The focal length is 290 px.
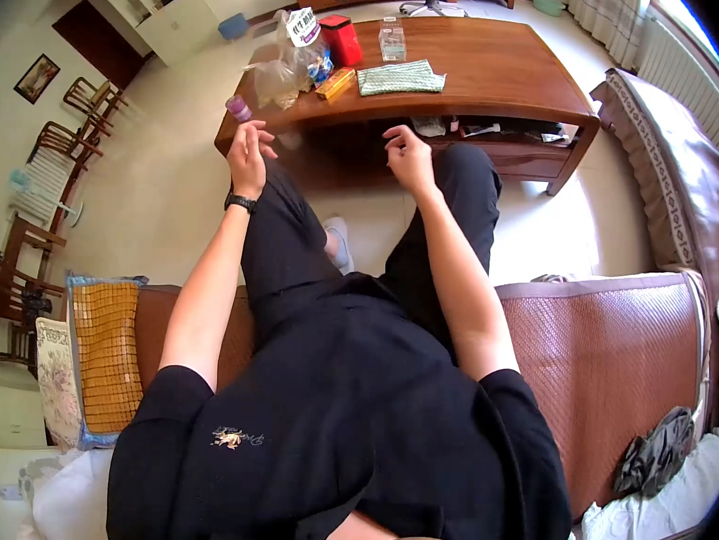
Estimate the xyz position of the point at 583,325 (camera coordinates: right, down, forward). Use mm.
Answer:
(538, 126, 520)

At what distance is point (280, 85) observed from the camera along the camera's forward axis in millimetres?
688

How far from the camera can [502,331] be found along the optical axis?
36.9 cm

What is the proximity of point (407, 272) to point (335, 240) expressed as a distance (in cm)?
46.1

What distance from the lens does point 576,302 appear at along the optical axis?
1.802 ft

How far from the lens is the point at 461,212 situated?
478 mm

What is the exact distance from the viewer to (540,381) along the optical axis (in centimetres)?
50.5

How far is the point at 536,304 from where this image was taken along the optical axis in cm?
56.9

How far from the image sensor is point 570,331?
53.4 cm

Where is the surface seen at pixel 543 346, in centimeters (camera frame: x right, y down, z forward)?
(41.6, 16.5, 53.4)

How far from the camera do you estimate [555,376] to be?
504mm

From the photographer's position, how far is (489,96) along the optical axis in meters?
0.649

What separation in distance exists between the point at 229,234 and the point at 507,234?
999 millimetres

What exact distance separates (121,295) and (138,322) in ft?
0.368

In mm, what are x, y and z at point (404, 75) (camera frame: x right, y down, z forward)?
(143, -565, 695)
